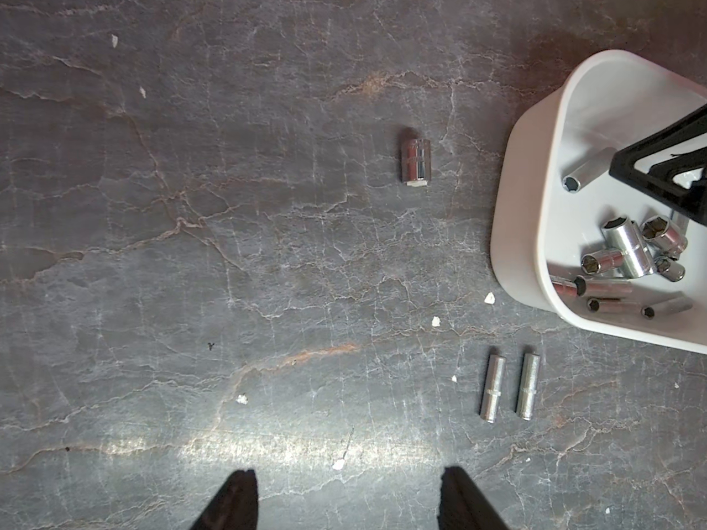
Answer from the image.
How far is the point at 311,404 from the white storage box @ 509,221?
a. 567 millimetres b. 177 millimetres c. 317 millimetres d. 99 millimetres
b
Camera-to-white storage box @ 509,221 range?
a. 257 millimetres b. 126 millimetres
a
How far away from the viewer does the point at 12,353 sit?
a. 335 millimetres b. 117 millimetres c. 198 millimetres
c
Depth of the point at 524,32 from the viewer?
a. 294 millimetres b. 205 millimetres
a
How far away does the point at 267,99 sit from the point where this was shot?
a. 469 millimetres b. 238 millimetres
b
